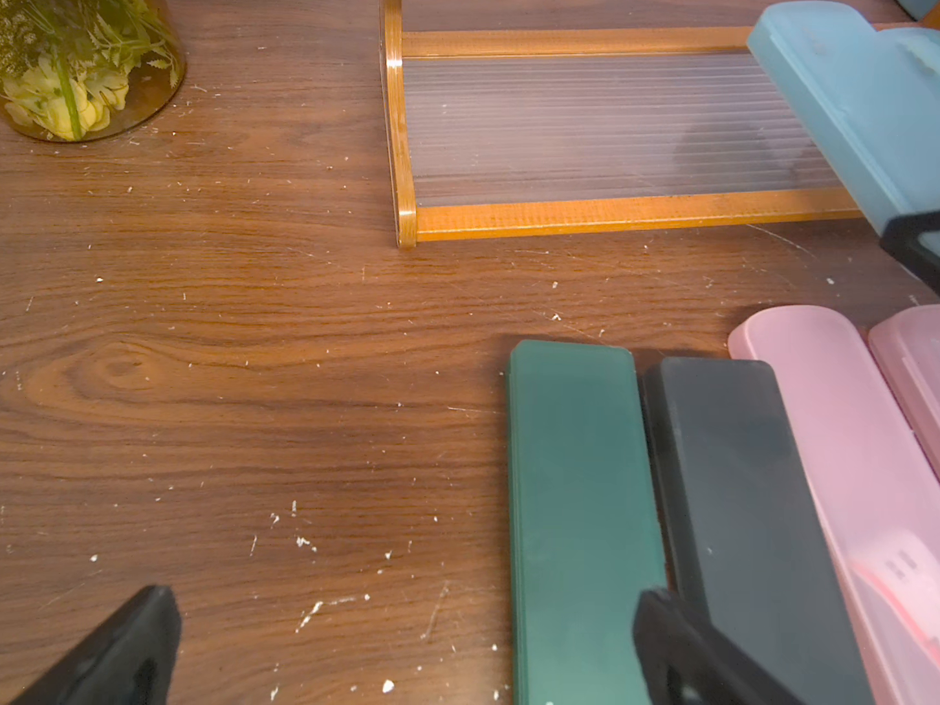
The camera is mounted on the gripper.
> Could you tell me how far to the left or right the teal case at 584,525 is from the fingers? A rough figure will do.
For the teal case at 584,525: 0.08 m to the right.
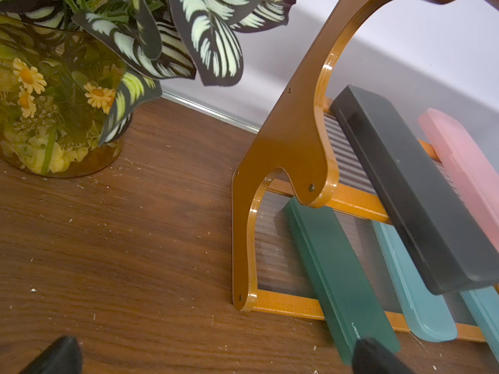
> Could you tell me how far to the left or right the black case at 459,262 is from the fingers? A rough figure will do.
For the black case at 459,262: 0.16 m to the right.
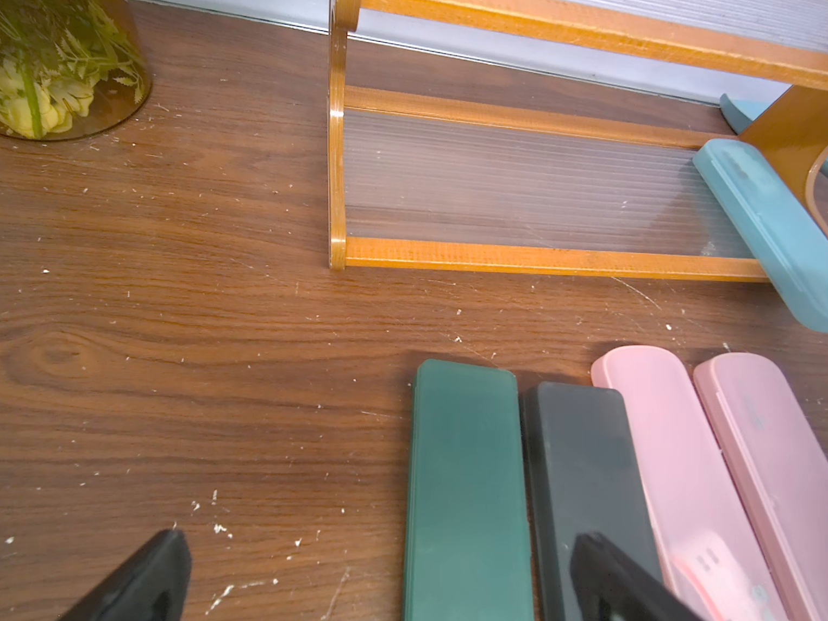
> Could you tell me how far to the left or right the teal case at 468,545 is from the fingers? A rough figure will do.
For the teal case at 468,545: 0.04 m to the right.
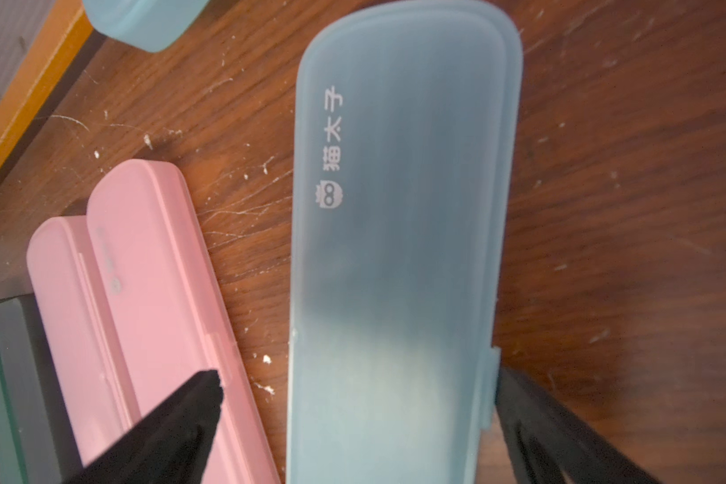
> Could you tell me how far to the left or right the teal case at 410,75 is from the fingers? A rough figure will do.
For the teal case at 410,75: 0.02 m to the right.
